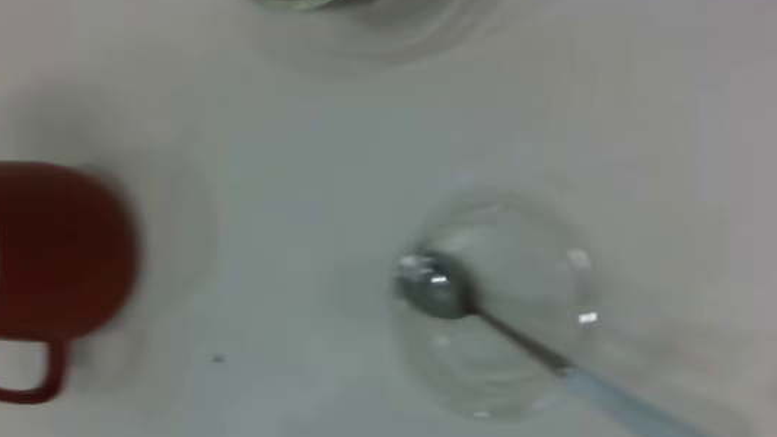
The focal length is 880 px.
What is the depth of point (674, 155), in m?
0.319
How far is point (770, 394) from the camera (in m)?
0.305
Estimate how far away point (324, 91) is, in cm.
39.9
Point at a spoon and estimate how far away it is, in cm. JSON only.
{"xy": [435, 283], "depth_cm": 36.6}
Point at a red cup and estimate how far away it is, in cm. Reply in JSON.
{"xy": [16, 252], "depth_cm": 40.1}
